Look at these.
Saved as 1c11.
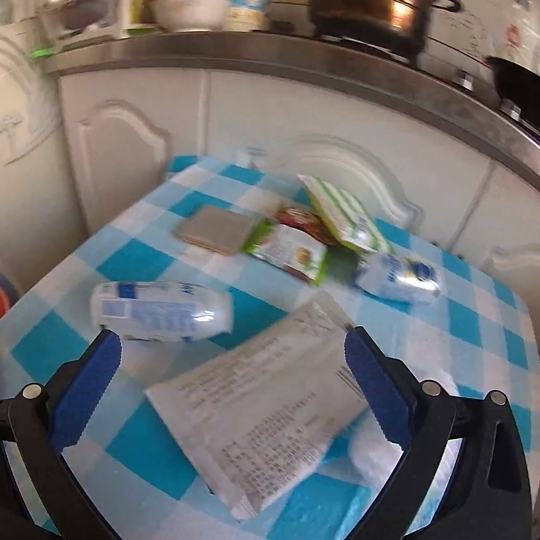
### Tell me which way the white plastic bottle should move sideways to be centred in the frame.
right

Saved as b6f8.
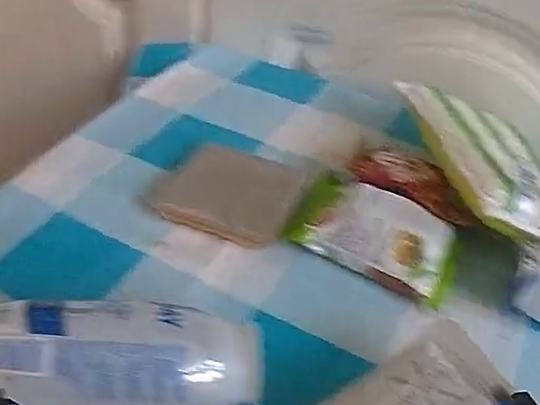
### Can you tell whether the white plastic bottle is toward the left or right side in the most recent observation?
left

